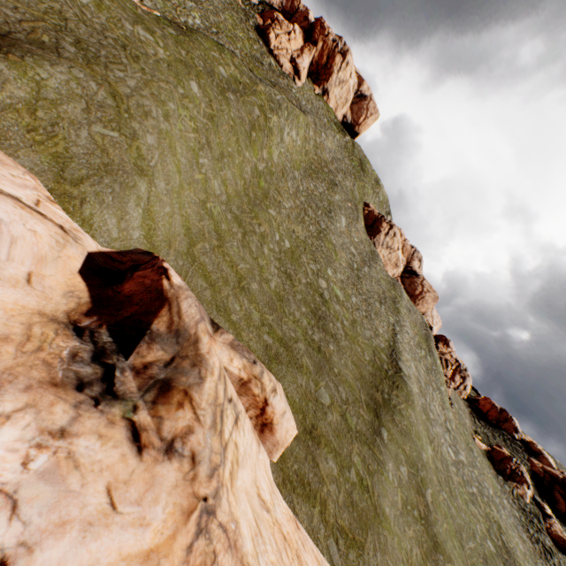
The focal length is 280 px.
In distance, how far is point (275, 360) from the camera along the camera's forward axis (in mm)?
17953

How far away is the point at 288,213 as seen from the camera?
103ft

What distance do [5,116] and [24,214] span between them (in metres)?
4.87

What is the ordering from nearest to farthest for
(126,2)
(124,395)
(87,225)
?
(124,395)
(87,225)
(126,2)

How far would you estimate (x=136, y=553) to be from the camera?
5613mm

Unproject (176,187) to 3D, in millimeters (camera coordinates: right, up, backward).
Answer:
(-6010, 5362, -15961)

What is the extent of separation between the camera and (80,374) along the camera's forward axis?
732 centimetres

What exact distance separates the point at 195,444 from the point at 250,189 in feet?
74.6

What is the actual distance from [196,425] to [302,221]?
28.1 metres

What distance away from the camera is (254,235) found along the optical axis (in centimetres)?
2386

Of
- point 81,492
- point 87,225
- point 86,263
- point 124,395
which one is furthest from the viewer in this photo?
point 87,225

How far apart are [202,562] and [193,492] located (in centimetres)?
141

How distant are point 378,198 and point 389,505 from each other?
68.6m

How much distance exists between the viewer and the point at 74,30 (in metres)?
14.2

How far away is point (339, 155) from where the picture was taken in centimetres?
6053

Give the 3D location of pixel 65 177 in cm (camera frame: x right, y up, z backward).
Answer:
(-840, 409, -1095)

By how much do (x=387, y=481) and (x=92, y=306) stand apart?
20397mm

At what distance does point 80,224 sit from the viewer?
36.0 feet

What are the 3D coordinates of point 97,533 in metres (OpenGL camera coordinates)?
(-3.48, -4.71, -5.32)

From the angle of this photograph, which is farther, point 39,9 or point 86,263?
point 39,9

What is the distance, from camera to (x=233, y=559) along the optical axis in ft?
23.0

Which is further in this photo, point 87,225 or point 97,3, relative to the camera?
point 97,3

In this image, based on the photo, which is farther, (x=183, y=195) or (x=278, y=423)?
(x=183, y=195)
